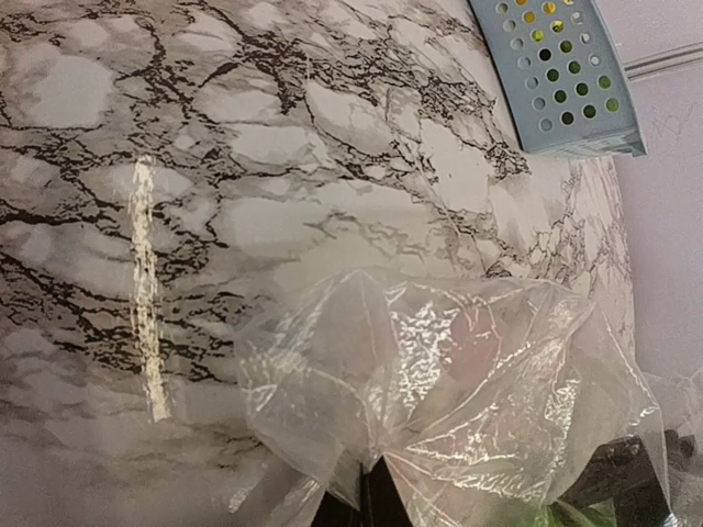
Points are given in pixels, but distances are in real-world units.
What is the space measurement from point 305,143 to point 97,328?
0.08m

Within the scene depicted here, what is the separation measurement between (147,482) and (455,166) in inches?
6.57

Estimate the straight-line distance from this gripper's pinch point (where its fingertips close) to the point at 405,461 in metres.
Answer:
0.04

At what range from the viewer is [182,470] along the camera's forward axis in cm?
7.3

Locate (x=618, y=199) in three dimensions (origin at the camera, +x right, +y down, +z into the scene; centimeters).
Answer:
(49.0, -13.5, 57.1)

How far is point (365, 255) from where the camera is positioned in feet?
0.39

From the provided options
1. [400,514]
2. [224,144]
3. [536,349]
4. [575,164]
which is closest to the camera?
[400,514]

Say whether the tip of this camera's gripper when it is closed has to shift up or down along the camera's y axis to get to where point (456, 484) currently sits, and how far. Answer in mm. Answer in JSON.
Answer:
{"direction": "down", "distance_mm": 37}

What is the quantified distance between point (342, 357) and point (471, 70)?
185 millimetres

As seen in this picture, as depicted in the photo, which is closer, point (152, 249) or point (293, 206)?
point (152, 249)

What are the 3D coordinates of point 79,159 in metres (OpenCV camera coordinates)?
(-0.063, -0.025, 0.065)

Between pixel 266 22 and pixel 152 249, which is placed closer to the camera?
pixel 152 249

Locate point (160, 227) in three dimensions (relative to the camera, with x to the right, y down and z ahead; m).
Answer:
(-0.046, -0.010, 0.078)

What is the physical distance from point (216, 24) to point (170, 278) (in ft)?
0.25

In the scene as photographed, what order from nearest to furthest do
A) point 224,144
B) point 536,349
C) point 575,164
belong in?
point 224,144 < point 536,349 < point 575,164

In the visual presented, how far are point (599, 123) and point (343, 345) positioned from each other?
19.6cm

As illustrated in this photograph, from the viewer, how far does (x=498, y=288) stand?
174 mm

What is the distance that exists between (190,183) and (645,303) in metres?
0.81

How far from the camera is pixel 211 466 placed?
7.8 cm

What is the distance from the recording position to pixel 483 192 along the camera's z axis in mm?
180

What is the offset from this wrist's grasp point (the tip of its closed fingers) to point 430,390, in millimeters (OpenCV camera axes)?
(26, -9, 38)

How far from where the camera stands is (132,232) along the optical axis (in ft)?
0.24

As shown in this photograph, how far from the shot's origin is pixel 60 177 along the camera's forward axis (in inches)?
2.44

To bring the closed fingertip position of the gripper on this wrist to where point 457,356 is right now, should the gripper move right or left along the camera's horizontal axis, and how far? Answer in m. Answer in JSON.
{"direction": "right", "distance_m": 0.039}

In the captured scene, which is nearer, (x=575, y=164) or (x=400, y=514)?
(x=400, y=514)

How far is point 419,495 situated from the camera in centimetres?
12.2

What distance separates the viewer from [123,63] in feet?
0.23
